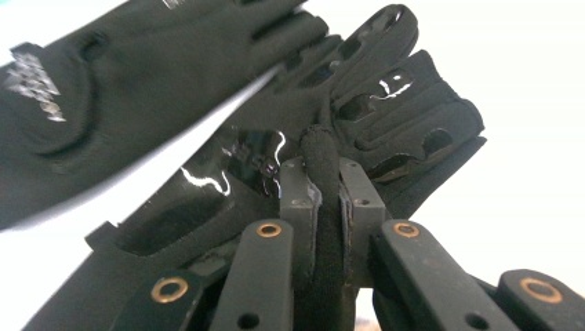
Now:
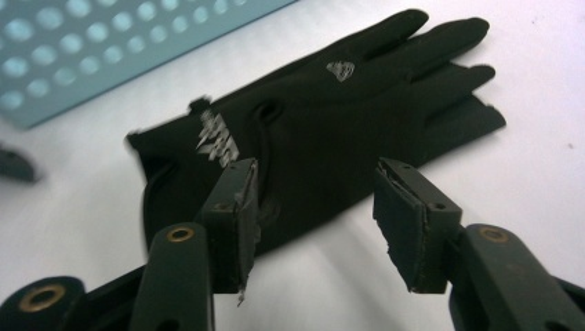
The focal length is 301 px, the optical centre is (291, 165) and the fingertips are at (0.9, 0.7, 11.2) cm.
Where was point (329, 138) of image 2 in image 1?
[154, 65]
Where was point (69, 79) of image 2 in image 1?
out of view
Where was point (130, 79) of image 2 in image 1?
out of view
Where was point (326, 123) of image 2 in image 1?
[150, 50]
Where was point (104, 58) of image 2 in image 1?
out of view
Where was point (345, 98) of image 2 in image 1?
[171, 24]
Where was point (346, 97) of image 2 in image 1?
[173, 22]
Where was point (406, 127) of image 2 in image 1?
[233, 48]
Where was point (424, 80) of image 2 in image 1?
[256, 2]
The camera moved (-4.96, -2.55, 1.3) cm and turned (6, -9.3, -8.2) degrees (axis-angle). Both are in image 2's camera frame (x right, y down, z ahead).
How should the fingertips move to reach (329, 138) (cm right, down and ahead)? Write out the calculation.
Match in image 1: (154, 65)
Lens distortion: small
Without the rotation = (154, 65) rotated by (-6, 9.3, 8.2) degrees = (224, 90)
Disparity in x = 224 - 329 = -105 px
Pixels from centre = 224 - 291 = -67 px
Depth = (focal length * move right - pixels from centre * move ahead) / disparity = (301 * (-4.96) - (-67) * 1.3) / (-105) = (-1492.96 - (-87.1)) / (-105) = -1405.86 / (-105) = 13.4 cm
Right of the camera = (x - centre x) * depth / focal length = (329 - 291) * 13.4 / 301 = 1.7 cm
Down from the camera = (y - centre y) * depth / focal length = (138 - 165) * 13.4 / 301 = -1.2 cm
Offset = (right, down, depth) - fingertips = (1.7, -1.2, 13.4) - (0.9, 0.7, 11.2) = (0.8, -1.9, 2.2) cm
Would the fingertips close on that exact spot? no
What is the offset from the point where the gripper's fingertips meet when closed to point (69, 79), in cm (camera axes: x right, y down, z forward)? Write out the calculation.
Match in image 1: out of view, so can't triangulate
Estimated depth ≈ 17.9 cm
Right of the camera ≈ -13.4 cm
Down from the camera ≈ -5.2 cm
Offset = (right, down, depth) - fingertips = (-13.4, -5.2, 17.9) - (0.9, 0.7, 11.2) = (-14.3, -5.9, 6.7) cm
Would the fingertips close on that exact spot? no
